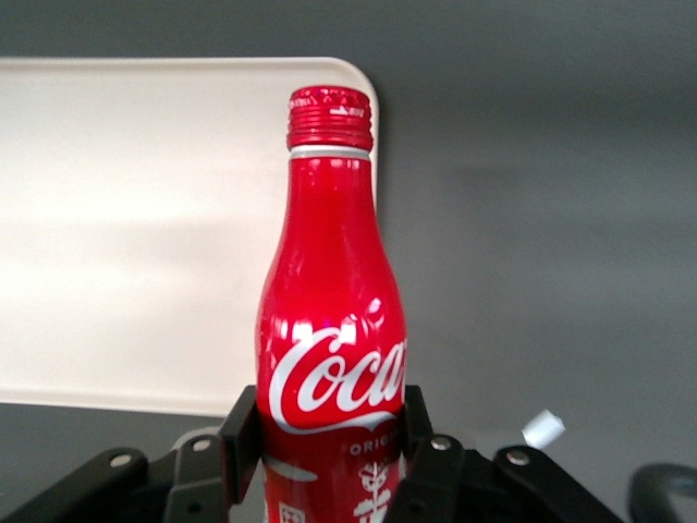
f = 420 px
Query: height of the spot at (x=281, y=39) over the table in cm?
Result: About 0.0cm.
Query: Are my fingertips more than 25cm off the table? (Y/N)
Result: N.
